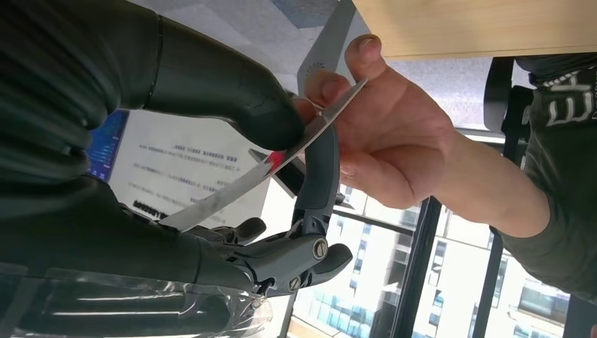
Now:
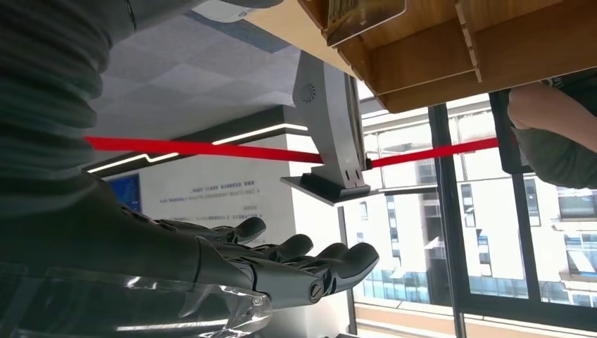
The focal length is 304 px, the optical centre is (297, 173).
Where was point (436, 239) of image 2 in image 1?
[396, 284]
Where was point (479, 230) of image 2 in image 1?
[438, 291]
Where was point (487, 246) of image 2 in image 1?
[440, 309]
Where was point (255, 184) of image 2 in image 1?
[237, 162]
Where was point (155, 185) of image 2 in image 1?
[141, 129]
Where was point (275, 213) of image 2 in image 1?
[246, 197]
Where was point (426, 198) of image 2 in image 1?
[400, 242]
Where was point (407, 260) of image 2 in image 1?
[362, 294]
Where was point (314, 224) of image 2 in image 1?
[280, 224]
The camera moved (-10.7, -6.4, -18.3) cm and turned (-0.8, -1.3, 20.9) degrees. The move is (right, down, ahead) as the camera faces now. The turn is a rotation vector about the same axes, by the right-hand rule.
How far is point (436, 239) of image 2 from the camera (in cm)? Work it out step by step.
Match in image 1: (396, 284)
Lens distortion: small
With the camera's turn undone = (396, 284) rotated by (0.8, 1.3, -20.9) degrees = (436, 236)
Parallax in y = 236 − 239 = -3 px, too small to triangulate
Depth ≈ 364.5 cm
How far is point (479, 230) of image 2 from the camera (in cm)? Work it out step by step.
Match in image 1: (438, 291)
Lens distortion: small
With the camera's turn undone = (438, 291) rotated by (0.8, 1.3, -20.9) degrees = (478, 228)
Parallax in y = 228 − 230 = -2 px, too small to triangulate
Depth ≈ 334.4 cm
